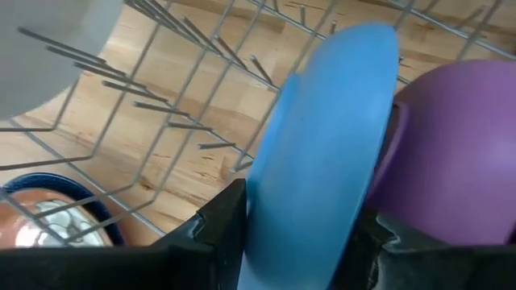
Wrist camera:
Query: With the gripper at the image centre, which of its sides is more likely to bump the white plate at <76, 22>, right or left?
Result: left
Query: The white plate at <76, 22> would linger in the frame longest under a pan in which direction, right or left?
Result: left
